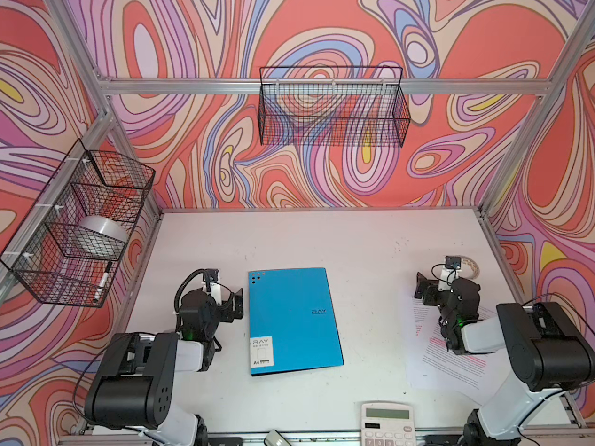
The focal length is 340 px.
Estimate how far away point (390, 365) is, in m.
0.887
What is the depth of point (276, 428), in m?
0.777
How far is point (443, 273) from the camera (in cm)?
87.3
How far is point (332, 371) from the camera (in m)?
0.875
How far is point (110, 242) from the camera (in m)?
0.729
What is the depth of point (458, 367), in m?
0.876
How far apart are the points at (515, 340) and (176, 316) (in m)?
0.626
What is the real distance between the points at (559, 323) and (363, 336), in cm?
48.6
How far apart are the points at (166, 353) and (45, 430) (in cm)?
48.9
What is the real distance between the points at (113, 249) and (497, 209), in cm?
120.5
